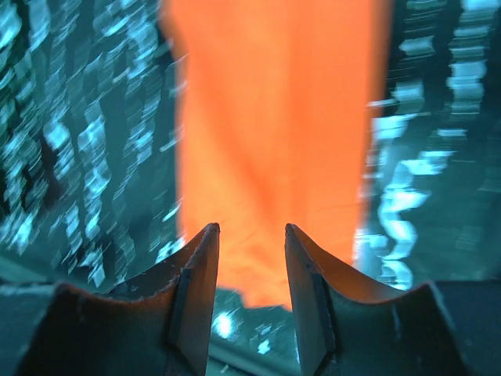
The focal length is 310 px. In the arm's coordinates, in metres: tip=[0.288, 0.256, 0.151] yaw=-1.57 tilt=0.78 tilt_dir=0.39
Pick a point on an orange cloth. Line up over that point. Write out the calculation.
Orange cloth: pixel (284, 74)
Where the gripper would land: (304, 189)
Gap right in the picture ≈ -0.017 m
Gap up in the picture ≈ 0.098 m
Picture right, in the arm's axes = (cos(yaw), sin(yaw)) = (cos(-1.57), sin(-1.57)) = (0.001, -1.000)
Picture up, in the arm's axes = (-sin(yaw), cos(yaw)) = (1.000, 0.001)
Move = gap right · picture right + gap up · picture up = -0.017 · (0.001, -1.000) + 0.098 · (1.000, 0.001) = (0.098, 0.017) m
Goal = tip + move = (0.288, 0.256) + (0.098, 0.017) = (0.386, 0.273) m
Length of the move = √(0.098² + 0.017²) = 0.099 m
Already lined up (within 0.02 m)? 0.099 ≥ 0.02, so no
